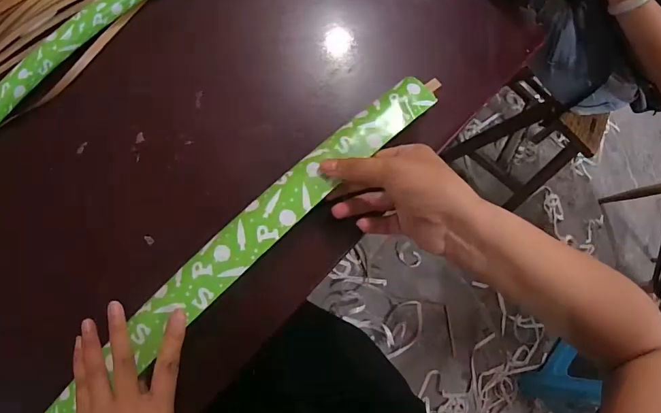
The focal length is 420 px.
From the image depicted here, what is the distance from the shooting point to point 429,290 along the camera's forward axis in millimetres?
1180

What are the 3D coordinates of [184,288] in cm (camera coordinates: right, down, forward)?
(-10.7, 5.8, 28.8)

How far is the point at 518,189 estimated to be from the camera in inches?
43.51

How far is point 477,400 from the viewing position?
3.672 ft

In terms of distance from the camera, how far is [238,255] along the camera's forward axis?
0.981 feet

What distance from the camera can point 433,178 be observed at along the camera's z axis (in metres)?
0.284

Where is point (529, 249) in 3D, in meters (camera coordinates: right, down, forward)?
(0.139, 0.028, 0.269)

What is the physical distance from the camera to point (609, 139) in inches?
57.85

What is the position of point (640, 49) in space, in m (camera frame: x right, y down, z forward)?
(0.384, -0.213, 0.396)

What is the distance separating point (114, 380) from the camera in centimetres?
25.0

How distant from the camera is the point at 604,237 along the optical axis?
135.0cm

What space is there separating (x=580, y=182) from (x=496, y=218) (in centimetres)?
135.4

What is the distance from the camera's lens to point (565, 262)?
0.266 meters
